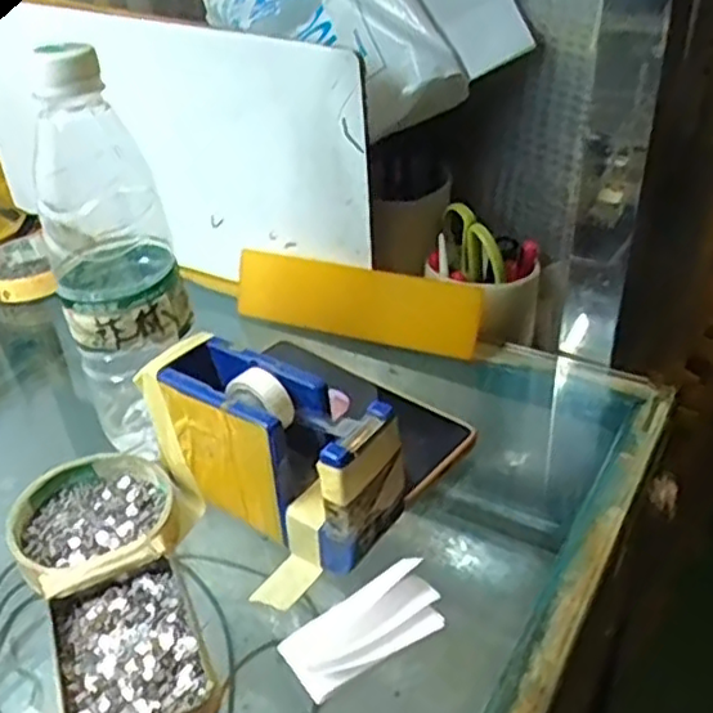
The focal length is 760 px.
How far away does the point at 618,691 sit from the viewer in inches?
43.45

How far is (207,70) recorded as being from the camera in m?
0.537

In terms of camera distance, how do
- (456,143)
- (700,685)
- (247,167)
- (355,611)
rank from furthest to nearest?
1. (700,685)
2. (456,143)
3. (247,167)
4. (355,611)

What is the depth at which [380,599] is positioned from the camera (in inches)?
13.78

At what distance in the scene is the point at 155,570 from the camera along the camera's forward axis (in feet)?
1.247

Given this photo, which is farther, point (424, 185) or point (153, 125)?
point (424, 185)

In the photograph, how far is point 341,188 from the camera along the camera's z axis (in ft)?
1.704

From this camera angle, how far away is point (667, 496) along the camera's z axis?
0.429 m

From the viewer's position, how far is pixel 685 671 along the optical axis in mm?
1150

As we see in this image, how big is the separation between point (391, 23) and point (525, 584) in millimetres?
410

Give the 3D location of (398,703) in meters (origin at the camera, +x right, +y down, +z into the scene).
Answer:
(0.028, 0.229, 0.505)

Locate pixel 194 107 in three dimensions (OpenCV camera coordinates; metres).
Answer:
(-0.118, -0.183, 0.560)

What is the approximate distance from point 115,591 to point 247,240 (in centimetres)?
31.9

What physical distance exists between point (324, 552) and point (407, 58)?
321mm

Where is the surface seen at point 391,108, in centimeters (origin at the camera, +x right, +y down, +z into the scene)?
(2.4, -16.8, 51.9)

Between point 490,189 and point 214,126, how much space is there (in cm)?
22.4

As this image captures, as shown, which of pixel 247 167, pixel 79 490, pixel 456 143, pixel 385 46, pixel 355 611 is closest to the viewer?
pixel 355 611

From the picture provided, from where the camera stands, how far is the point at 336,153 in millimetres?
506

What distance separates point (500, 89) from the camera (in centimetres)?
56.2

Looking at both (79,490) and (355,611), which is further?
(79,490)

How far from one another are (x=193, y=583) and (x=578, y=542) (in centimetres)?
32.4

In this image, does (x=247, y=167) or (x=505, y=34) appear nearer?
(x=505, y=34)

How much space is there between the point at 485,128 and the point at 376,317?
0.184 metres
